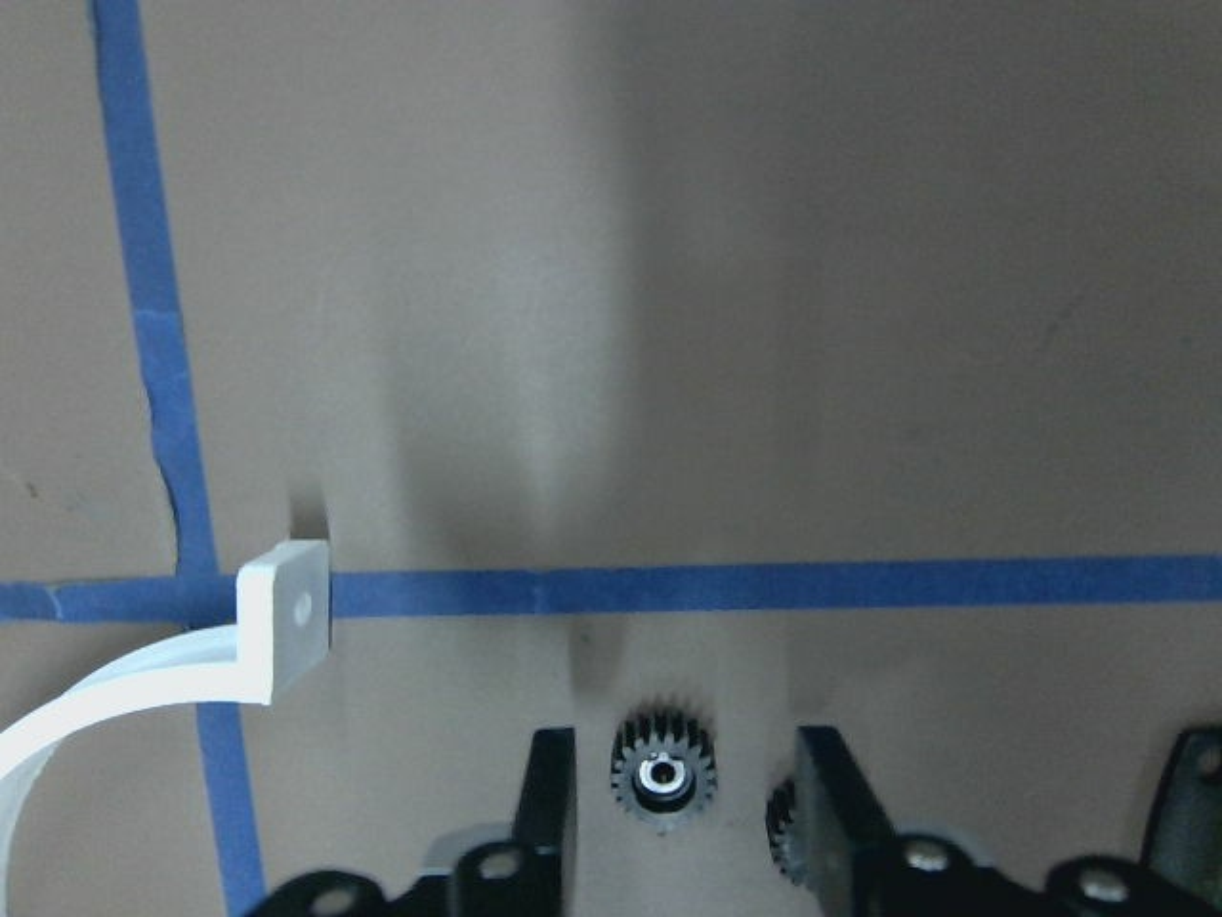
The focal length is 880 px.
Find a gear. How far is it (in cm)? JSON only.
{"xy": [663, 772], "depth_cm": 19.1}
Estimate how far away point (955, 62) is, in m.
0.160
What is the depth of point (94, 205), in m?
0.172
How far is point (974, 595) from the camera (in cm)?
18.2
